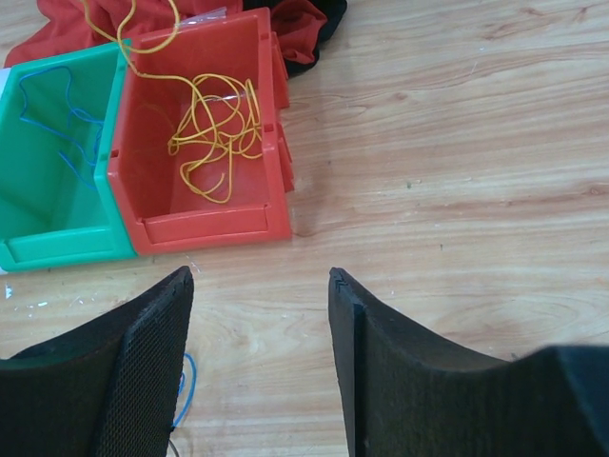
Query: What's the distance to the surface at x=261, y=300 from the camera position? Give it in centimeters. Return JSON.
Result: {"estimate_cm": 30.2}
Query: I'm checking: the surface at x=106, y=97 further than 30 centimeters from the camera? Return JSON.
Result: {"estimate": true}
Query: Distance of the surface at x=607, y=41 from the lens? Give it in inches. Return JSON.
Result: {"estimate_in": 13.5}
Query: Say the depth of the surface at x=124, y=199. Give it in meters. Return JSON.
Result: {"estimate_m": 0.282}
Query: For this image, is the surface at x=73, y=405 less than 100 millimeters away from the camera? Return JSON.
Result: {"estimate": true}
